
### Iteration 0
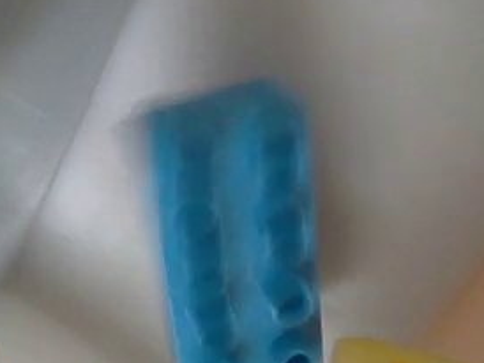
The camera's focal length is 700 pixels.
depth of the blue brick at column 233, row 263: 0.136 m
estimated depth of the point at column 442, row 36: 0.144 m
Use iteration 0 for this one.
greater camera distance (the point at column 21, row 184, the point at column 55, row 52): the point at column 21, row 184

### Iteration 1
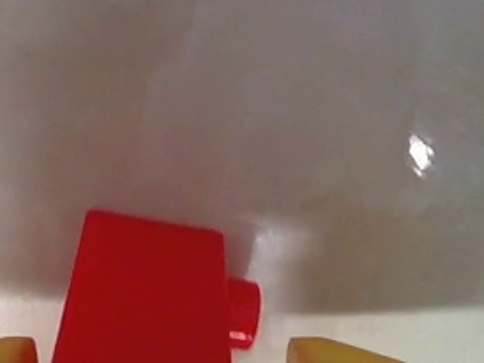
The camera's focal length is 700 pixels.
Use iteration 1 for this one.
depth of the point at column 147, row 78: 0.085 m

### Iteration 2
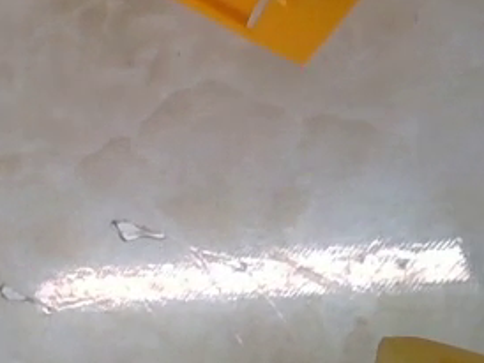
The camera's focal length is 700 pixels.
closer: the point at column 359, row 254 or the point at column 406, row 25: the point at column 406, row 25
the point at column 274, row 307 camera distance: 0.220 m

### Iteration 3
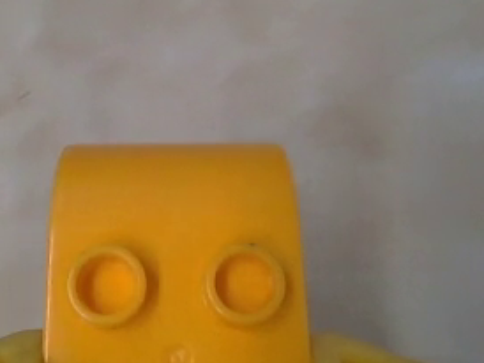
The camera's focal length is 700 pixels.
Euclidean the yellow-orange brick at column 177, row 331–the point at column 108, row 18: 0.147 m
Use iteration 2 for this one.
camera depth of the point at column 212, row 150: 0.202 m
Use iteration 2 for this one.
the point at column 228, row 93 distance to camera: 0.195 m
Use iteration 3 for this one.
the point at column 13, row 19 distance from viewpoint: 0.201 m
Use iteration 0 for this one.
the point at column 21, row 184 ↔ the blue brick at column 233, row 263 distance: 0.060 m
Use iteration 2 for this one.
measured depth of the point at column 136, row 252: 0.220 m
